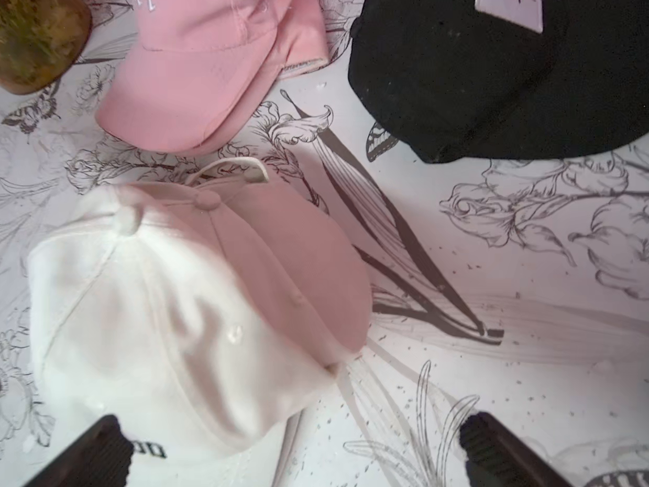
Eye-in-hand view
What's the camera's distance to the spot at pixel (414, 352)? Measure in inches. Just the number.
9.2
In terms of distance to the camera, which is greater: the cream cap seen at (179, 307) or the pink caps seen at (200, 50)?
pink caps
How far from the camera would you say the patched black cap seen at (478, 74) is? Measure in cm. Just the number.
22.2
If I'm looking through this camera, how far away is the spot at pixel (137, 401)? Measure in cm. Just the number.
14.2
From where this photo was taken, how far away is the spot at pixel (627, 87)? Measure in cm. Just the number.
23.8
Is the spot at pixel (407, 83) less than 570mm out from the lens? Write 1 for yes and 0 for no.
1
